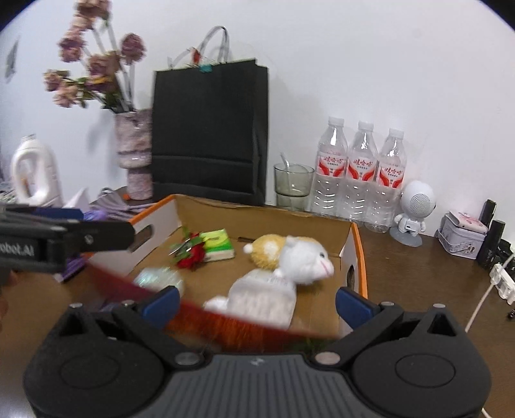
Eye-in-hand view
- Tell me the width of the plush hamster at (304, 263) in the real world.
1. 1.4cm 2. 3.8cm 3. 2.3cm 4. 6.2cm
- 4
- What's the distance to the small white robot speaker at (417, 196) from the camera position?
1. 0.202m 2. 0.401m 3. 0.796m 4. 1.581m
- 2
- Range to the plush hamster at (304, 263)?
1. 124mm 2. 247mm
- 2
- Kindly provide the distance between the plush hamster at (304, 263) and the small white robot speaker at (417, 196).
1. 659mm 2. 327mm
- 2
